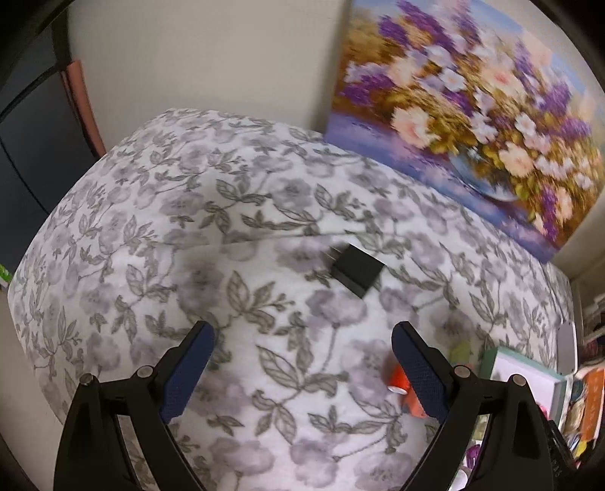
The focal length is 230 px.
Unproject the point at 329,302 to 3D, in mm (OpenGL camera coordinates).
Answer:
(32, -48, -258)

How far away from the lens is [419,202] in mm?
351

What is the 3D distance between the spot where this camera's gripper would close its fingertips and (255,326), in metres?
0.124

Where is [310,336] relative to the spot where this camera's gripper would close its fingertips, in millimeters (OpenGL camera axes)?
(9, -46, -107)

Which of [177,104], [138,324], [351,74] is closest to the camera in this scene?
[138,324]

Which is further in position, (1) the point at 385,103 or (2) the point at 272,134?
(2) the point at 272,134

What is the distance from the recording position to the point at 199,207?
311mm

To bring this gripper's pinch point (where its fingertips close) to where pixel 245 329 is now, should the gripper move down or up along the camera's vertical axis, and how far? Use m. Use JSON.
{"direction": "down", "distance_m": 0.040}

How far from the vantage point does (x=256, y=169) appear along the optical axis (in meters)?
0.358

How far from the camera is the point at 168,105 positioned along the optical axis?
507 mm

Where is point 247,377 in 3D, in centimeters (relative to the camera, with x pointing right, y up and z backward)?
(-5.5, -11.9, -21.0)

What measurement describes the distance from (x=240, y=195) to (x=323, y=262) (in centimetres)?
15.9

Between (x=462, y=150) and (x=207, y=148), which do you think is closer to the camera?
(x=462, y=150)

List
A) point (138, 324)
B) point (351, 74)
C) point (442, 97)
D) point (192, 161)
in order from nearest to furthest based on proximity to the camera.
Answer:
point (138, 324)
point (442, 97)
point (351, 74)
point (192, 161)

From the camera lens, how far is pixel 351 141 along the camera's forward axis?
15.30 inches

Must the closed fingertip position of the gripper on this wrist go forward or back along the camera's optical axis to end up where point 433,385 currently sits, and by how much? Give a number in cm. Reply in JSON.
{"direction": "back", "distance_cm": 6.4}

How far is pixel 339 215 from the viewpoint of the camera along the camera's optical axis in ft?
1.049

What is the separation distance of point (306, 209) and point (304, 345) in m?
0.184

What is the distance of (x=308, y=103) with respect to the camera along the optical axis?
0.405 metres

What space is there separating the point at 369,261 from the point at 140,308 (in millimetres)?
280

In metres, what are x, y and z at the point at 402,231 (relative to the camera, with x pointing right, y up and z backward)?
(0.147, 0.041, -0.314)

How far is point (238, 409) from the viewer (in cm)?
19.2

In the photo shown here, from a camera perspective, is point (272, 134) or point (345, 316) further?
point (272, 134)

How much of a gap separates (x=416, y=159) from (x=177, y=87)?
64.9cm

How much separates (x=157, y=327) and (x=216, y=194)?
0.208 m

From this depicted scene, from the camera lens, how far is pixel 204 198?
12.65 inches

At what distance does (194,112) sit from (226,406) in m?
0.636
